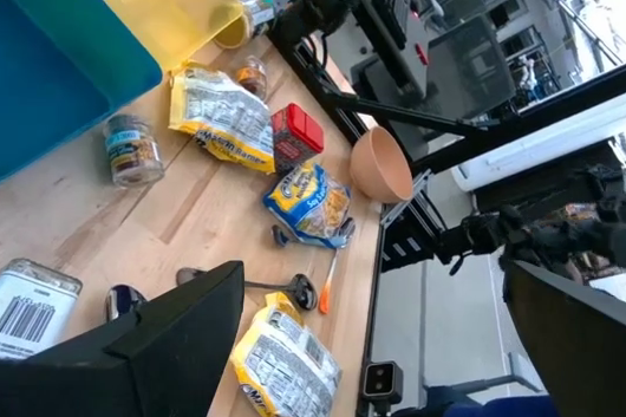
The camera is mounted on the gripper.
Let's figure out how wide the ramen packet @ 219,112 is. Give it in inches.
=> About 3.3 inches
The ramen packet @ 219,112 — how long is it (inches)?
=> About 5.0 inches
What's the depth of the ramen packet @ 219,112 in this frame (inches)?
=> About 16.2 inches
